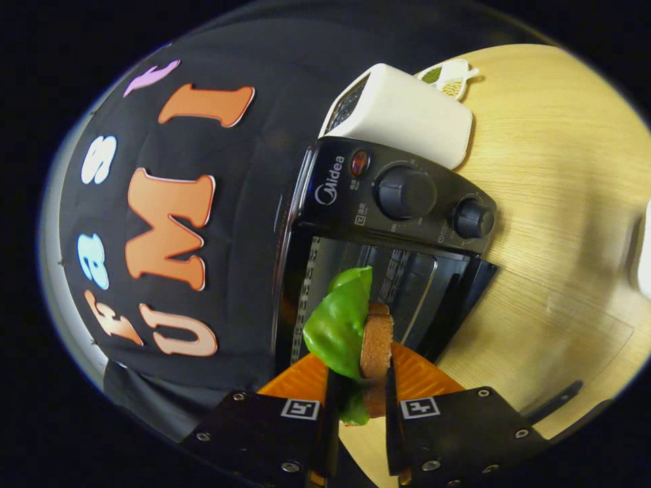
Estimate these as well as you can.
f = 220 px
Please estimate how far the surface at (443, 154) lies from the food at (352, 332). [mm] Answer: Just about 232 mm.
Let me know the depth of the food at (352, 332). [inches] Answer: 4.1 in.
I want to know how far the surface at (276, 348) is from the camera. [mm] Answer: It's about 136 mm away.
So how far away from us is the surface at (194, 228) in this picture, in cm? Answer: The surface at (194, 228) sits about 53.7 cm away.
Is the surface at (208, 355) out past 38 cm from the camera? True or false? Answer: True.
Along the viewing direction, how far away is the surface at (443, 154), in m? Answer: Maybe 0.208 m.
